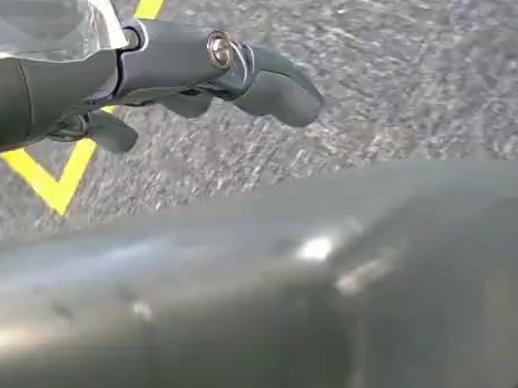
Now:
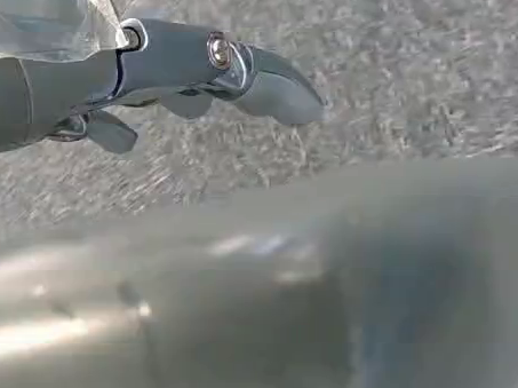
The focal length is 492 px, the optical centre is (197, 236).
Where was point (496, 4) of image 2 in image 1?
out of view
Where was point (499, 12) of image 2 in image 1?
out of view
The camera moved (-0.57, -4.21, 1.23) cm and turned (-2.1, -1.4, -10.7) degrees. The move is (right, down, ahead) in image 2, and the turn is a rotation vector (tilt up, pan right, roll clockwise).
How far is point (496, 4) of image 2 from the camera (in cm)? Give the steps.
Match in image 1: out of view, so can't triangulate
Estimated depth: about 33.2 cm
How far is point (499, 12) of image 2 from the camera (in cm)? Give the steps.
Match in image 1: out of view, so can't triangulate
Estimated depth: about 33.1 cm
